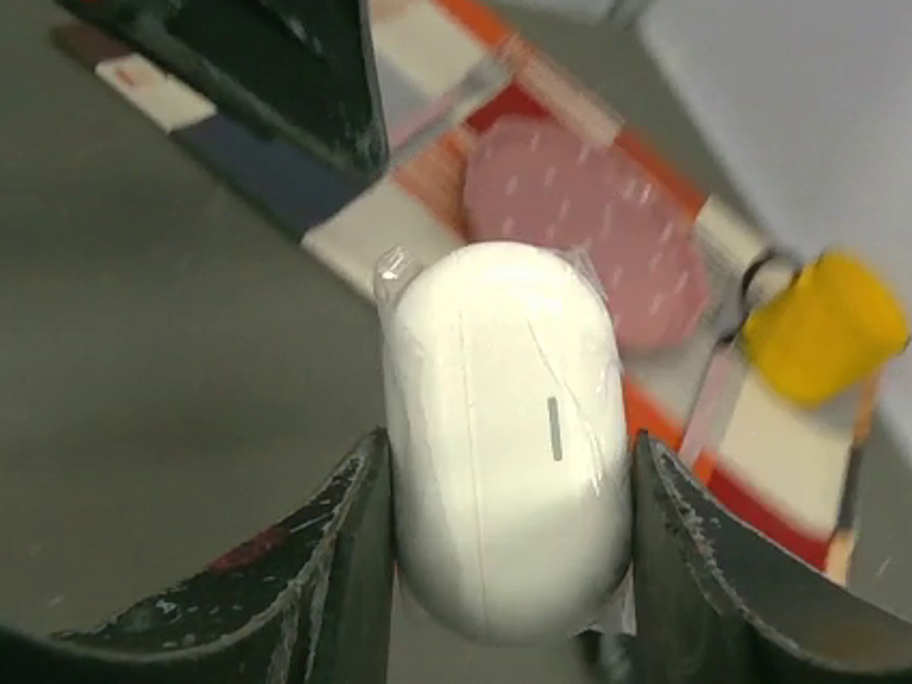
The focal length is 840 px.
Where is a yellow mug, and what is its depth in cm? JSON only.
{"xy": [833, 322], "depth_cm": 56.6}
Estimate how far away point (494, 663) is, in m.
0.38
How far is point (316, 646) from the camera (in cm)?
6.9
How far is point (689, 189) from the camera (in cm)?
70.0
